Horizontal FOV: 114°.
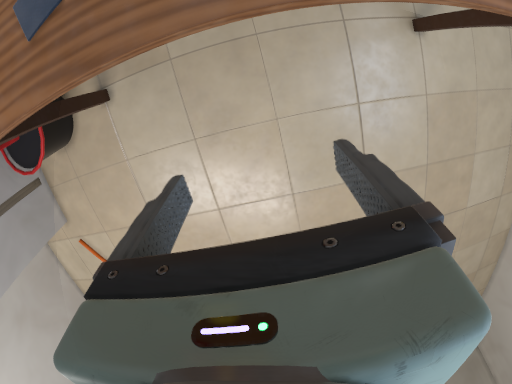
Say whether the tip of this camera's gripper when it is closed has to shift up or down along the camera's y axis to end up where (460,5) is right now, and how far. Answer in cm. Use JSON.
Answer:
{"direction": "up", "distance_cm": 28.2}

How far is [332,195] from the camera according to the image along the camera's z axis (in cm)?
125.8

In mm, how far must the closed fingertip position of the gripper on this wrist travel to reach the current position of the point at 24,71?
420

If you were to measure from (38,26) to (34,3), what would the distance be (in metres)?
0.044

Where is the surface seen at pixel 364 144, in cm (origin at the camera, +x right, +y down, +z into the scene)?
(51.4, -22.5, 113.2)

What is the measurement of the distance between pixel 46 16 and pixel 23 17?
0.194 ft

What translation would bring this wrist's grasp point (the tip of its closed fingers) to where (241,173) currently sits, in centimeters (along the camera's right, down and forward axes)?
(-7.1, -7.3, 102.4)

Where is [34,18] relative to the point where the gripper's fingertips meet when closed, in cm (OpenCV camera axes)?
(-33.4, -24.5, 3.4)

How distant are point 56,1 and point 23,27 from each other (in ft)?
0.262

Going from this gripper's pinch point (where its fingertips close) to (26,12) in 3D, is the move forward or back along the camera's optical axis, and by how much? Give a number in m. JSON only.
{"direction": "forward", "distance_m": 0.026}

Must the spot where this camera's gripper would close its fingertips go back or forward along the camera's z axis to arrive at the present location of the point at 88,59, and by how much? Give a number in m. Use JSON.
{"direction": "forward", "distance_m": 0.080}

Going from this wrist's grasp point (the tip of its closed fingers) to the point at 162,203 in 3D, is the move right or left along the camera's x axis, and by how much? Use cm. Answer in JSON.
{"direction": "left", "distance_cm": 5.8}

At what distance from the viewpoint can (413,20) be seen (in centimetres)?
83.2

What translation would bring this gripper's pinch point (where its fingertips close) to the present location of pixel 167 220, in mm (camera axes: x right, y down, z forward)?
(-55, 31, -39)

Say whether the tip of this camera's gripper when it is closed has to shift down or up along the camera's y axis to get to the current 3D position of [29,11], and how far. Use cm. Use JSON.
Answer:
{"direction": "up", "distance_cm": 26.0}

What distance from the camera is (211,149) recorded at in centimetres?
115.6

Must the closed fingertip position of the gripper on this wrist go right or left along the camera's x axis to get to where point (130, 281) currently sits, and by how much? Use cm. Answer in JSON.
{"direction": "left", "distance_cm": 4.2}

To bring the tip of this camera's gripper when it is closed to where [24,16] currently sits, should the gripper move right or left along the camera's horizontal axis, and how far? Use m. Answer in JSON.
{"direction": "left", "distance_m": 0.360}

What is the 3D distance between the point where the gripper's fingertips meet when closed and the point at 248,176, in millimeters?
1033

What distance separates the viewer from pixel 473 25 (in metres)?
0.507
